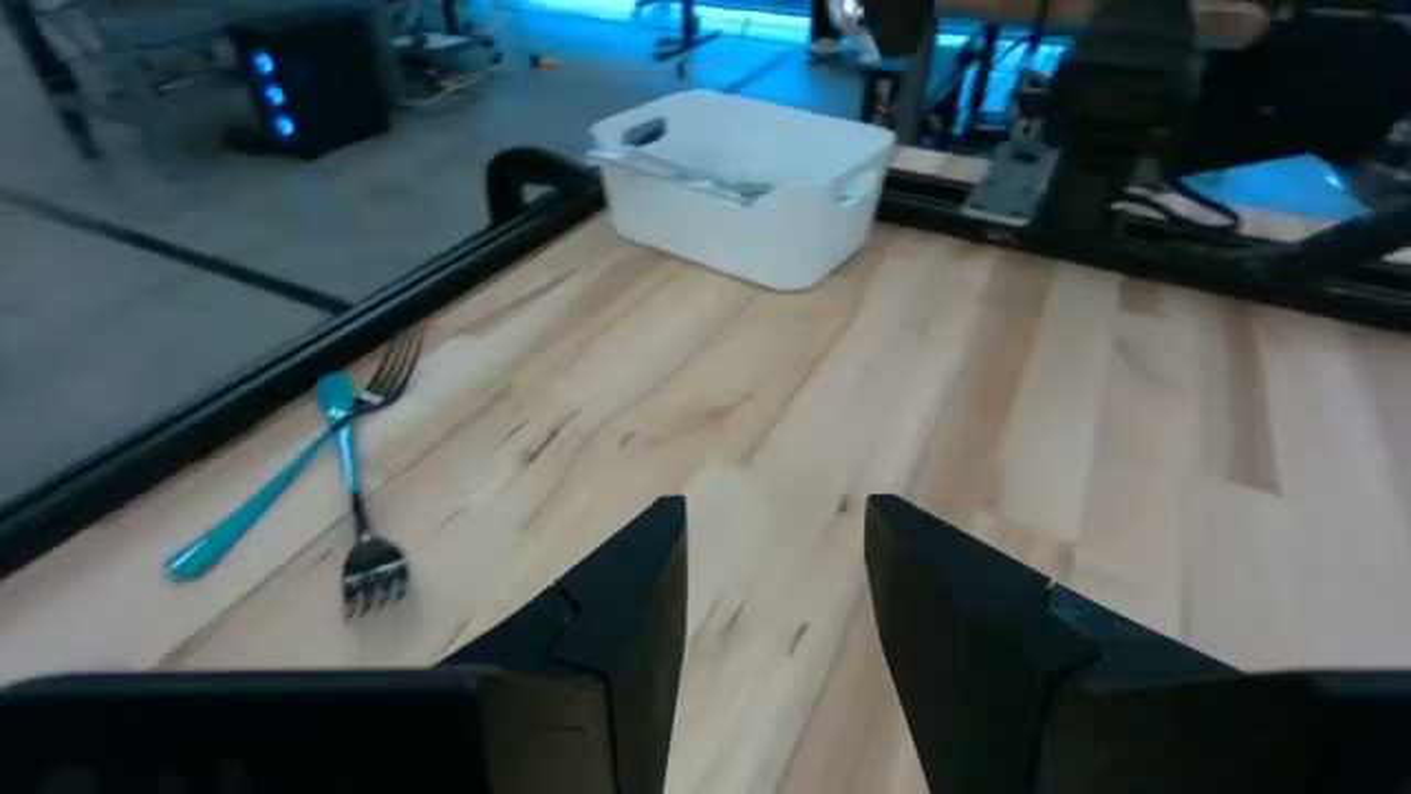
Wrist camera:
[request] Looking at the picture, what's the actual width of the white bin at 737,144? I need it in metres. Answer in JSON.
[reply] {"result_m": 0.211}
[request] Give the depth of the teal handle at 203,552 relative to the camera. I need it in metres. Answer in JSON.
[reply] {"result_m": 0.314}
